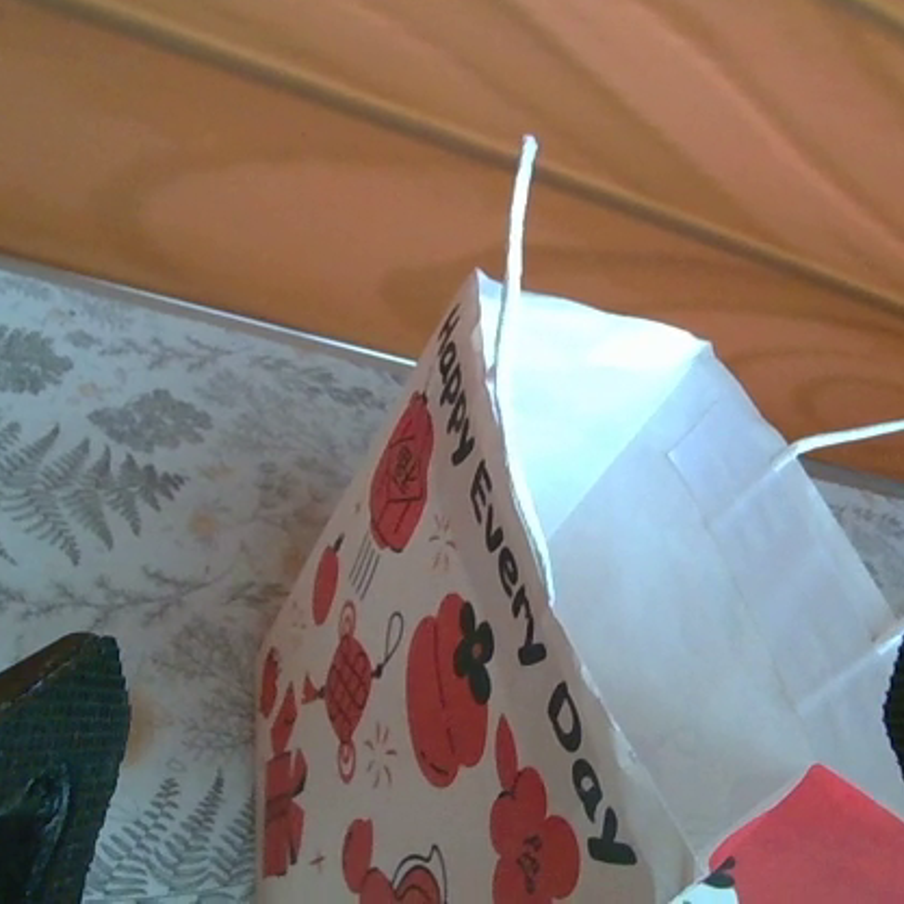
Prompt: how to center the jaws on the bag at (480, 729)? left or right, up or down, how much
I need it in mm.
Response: Left by 7 millimetres, then down by 123 millimetres.

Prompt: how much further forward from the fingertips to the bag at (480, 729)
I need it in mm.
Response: 99 millimetres.

